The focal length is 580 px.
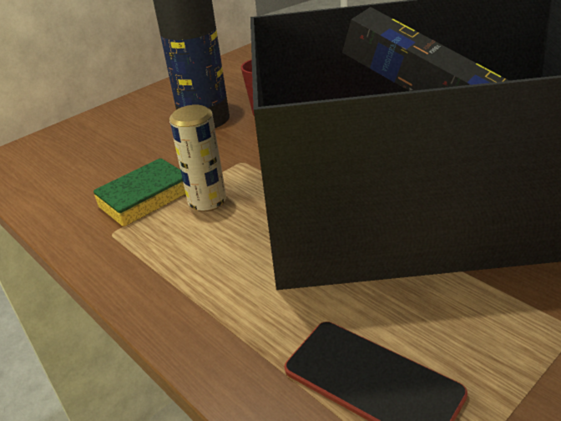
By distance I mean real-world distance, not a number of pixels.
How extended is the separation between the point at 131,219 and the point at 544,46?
58.4 cm

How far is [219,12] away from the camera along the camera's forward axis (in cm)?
119.3

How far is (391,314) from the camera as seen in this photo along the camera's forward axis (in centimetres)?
59.9

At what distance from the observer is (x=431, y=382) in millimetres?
519

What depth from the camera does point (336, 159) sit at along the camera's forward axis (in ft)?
1.800

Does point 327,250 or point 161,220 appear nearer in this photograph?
point 327,250

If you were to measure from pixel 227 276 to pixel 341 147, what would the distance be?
0.719ft

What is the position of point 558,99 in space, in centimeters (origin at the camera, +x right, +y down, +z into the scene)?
(24.9, -9.9, 52.4)

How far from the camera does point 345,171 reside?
1.826ft

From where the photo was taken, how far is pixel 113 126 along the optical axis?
39.64 inches

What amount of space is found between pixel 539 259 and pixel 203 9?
1.891 feet

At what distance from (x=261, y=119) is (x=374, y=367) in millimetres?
249

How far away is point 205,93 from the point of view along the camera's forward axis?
929mm

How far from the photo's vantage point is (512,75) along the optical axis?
78.5 cm

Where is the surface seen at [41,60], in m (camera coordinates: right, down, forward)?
(-0.403, -0.252, 0.977)

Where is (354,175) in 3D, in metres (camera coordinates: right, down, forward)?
(0.071, -0.033, 0.560)

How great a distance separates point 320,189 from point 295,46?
261mm

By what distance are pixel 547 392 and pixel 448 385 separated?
85mm

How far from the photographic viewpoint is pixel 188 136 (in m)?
0.705
